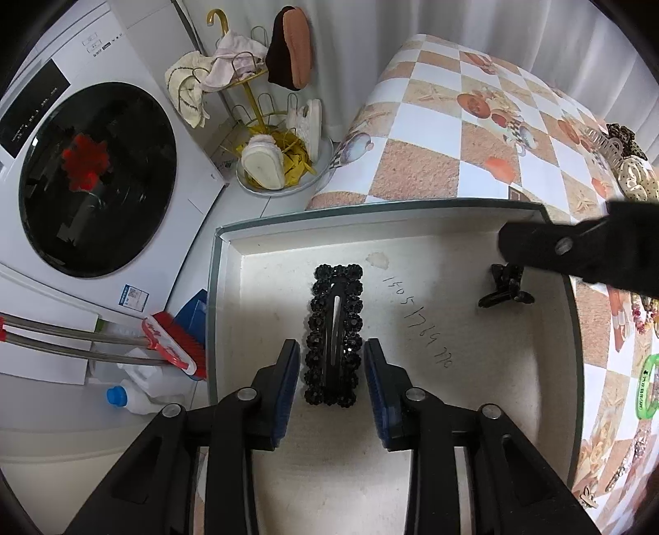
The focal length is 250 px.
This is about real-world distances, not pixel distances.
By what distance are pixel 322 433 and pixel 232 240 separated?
12.4cm

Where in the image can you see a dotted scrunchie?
(634, 181)

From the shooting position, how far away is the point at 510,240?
3.39 inches

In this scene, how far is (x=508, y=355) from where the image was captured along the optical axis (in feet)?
0.416

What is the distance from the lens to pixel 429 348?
0.439 ft

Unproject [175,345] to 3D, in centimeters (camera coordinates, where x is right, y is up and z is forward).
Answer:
(-42.0, -17.4, 57.2)

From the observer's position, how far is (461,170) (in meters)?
0.174

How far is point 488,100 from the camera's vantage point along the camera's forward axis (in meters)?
0.206

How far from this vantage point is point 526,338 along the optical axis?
12.8 cm

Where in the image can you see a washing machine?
(95,177)

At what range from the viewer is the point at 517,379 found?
12.2 centimetres

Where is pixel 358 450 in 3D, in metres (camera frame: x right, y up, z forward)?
(0.015, -0.096, 0.120)

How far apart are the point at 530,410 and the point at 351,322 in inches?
5.47

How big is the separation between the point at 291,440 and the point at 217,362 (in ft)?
0.205

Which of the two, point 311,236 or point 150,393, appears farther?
point 150,393

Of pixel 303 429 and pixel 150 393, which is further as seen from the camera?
pixel 150 393

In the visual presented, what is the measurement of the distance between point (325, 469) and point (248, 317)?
10.5 cm

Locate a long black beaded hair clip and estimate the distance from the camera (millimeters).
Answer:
(335, 329), 136 millimeters

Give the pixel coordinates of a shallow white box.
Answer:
[548,412]

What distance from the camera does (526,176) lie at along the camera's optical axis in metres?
0.170

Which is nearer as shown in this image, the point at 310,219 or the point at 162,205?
the point at 310,219
